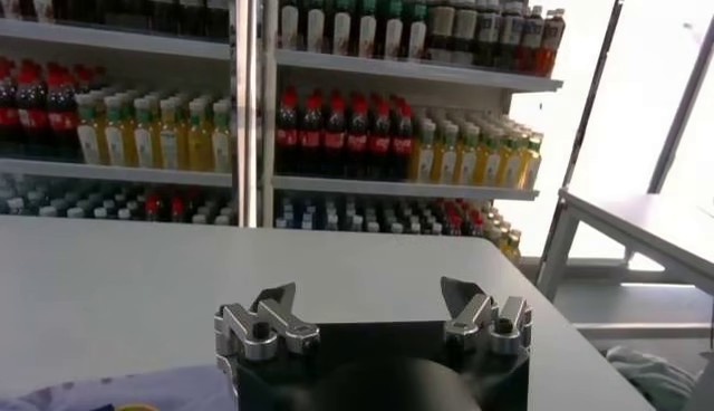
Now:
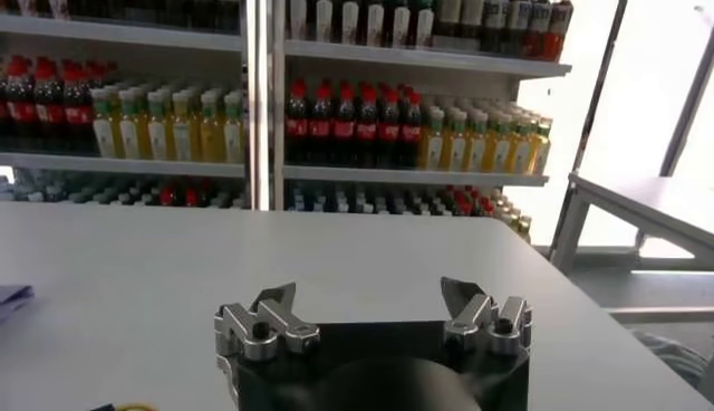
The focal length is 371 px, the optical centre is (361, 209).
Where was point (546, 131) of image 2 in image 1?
[536, 145]
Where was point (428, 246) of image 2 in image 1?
[414, 266]
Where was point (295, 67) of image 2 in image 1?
[286, 77]
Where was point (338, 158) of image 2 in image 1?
[328, 168]
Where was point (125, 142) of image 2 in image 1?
[110, 148]
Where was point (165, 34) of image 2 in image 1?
[154, 40]
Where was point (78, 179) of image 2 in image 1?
[61, 185]
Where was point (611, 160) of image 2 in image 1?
[602, 174]
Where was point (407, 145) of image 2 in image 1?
[398, 157]
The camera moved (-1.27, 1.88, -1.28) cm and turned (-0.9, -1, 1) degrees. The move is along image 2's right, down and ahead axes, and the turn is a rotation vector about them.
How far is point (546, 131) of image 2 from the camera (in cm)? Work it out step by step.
In image 1: (536, 145)
Lens distortion: small
Corrected for the turn = (536, 145) rotated by (0.9, 1, -1) degrees = (543, 135)
Disparity in y = 135 - 131 = 4 px, too small to triangulate
Depth ≈ 119.4 cm
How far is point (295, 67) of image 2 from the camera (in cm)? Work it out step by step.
In image 1: (286, 77)
Lens distortion: small
Corrected for the turn = (286, 77) rotated by (0.9, 1, -1) degrees = (290, 72)
Disparity in x = 290 - 295 = -5 px, too small to triangulate
Depth ≈ 134.5 cm
